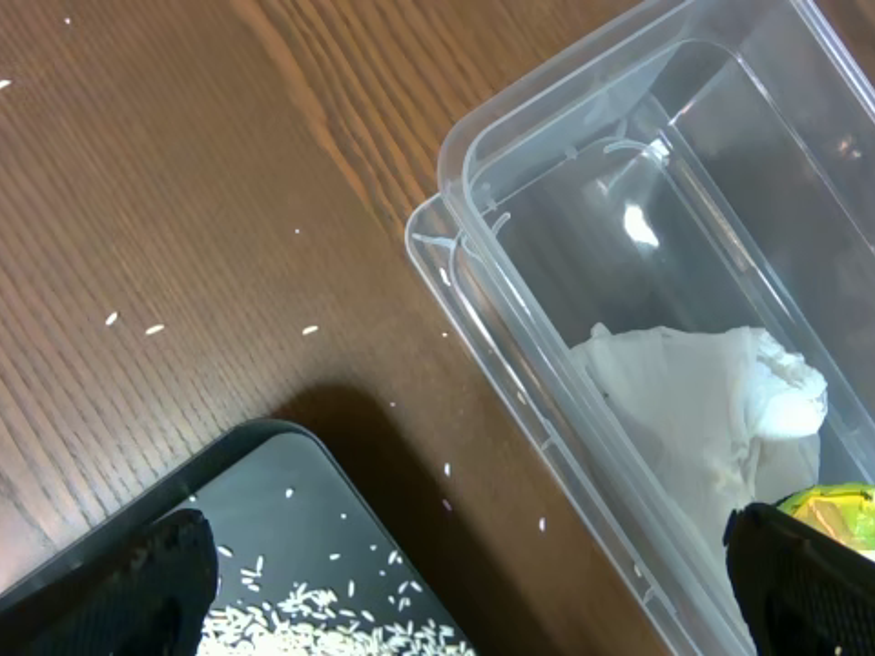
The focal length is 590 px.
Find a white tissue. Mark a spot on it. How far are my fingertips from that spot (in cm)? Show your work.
Where the fingertips would meet: at (460, 538), depth ≈ 9.5 cm
White tissue: at (715, 399), depth ≈ 25.2 cm
Forward = object depth - fingertip depth = 25.2 - 9.5 = 15.7 cm
Right of the fingertips ≈ 10.7 cm
Down from the fingertips ≈ -0.3 cm
Total distance = √(forward² + right² + down²) = √(15.7² + 10.7² + (-0.3)²) = 19.0 cm
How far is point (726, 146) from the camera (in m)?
0.288
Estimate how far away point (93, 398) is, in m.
0.254
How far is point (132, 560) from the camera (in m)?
0.073
